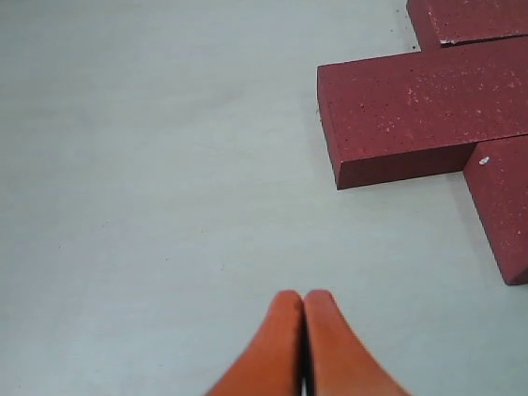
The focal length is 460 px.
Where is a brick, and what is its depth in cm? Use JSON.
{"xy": [406, 116], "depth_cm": 42.9}
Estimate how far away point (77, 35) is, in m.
0.558
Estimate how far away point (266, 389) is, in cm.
7.3
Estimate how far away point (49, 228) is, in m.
0.435
